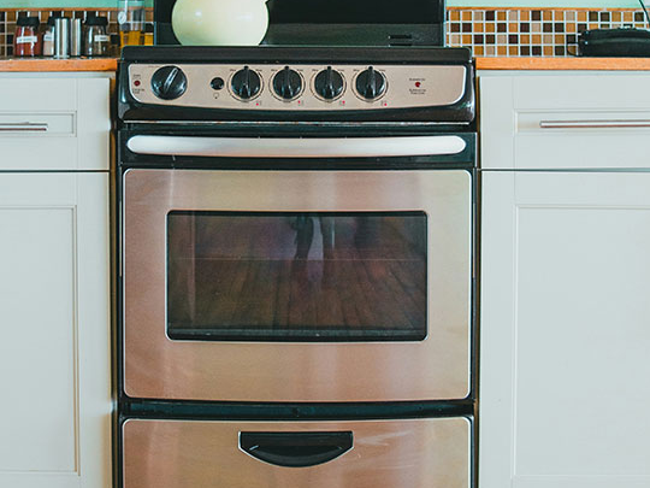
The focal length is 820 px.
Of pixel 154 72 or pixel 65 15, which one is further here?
pixel 65 15

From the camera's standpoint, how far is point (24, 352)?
1.48 metres

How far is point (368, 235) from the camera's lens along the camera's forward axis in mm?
1453

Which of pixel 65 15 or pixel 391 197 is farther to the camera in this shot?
pixel 65 15

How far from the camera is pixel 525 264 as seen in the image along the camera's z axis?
1.49 meters

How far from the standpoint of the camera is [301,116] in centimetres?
143

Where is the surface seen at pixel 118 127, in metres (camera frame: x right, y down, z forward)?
(-0.37, -0.21, 1.48)

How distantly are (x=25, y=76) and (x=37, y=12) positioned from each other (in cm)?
66

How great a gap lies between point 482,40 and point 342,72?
0.75 meters

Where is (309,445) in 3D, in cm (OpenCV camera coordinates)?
(-3, 36, 146)

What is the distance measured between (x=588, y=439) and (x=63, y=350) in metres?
0.97

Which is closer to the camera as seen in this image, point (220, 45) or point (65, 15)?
point (220, 45)

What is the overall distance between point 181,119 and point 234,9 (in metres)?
0.27

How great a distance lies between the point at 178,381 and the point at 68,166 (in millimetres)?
430

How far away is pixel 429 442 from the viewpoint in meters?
1.46

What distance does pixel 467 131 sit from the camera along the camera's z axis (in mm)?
1465

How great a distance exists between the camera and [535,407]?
1.50 meters

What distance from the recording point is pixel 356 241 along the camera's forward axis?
1.45m

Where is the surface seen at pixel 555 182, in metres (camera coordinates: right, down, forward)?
(0.41, -0.11, 1.48)

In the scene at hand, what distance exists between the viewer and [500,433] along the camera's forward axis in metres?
1.50

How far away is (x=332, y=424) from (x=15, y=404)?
0.58 metres
